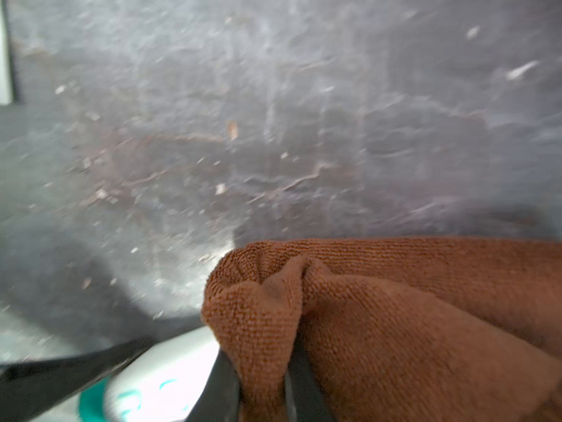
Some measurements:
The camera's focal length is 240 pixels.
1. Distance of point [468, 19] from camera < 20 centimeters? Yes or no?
Yes.
